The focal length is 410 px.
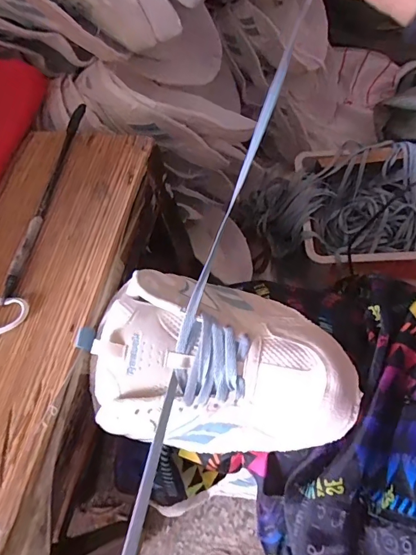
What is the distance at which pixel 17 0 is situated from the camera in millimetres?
390

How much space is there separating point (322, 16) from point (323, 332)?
791 mm

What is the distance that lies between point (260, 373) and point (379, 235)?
54.3cm

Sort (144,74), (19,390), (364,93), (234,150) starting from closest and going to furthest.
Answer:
(19,390) → (144,74) → (234,150) → (364,93)

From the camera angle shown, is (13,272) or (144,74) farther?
(144,74)

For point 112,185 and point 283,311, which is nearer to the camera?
point 283,311

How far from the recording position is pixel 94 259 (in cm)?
37.1

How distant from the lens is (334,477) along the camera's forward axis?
0.30 m

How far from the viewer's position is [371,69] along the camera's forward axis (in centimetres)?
99.8

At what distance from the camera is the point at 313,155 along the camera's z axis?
0.78 meters

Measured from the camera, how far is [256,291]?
385 mm

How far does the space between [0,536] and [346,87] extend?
1.08 meters

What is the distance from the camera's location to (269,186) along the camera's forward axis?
88.8 centimetres

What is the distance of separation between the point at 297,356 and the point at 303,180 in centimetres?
50.0

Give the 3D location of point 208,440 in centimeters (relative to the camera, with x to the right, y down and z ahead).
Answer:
(0.0, 13.2, 34.5)

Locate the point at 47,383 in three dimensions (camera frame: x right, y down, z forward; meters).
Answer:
(-0.124, 0.081, 0.326)

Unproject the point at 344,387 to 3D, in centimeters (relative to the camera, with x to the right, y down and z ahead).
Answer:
(9.9, 7.9, 30.2)

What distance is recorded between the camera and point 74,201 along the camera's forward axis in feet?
1.32

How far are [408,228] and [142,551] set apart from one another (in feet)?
2.31

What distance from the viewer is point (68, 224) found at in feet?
1.28

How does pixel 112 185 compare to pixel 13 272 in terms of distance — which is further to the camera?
pixel 112 185

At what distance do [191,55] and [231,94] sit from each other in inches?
6.84

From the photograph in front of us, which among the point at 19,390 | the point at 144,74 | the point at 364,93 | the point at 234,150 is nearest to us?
the point at 19,390
